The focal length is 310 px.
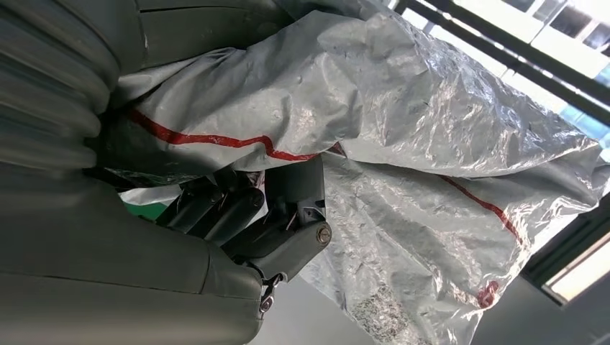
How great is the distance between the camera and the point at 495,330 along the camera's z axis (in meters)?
1.598

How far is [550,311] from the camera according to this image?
144.0 cm

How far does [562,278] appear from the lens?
4.584 feet
